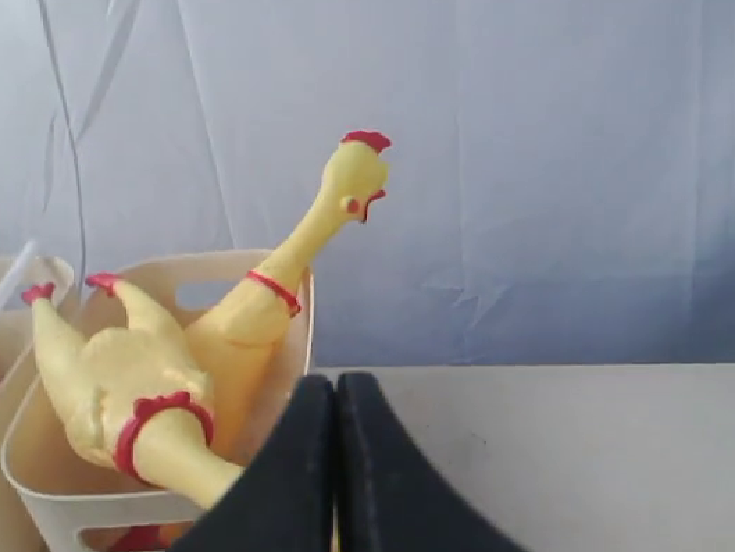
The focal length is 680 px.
What depth does the camera see pixel column 210, row 271 at, in meters? Digits only.
0.574

Compute the depth difference, pixel column 159, row 120 minus pixel column 82, row 398. Give it in meters. Digits only.
0.293

Order pixel column 618, row 18 and pixel column 307, row 473 by distance to the camera: which is closest?
pixel column 307, row 473

Which of pixel column 527, row 18 and pixel column 461, row 536 is the camera farther from?
pixel column 527, row 18

Can you estimate how far pixel column 618, row 18 is from pixel column 82, row 398, in meters? Digits only.
0.508

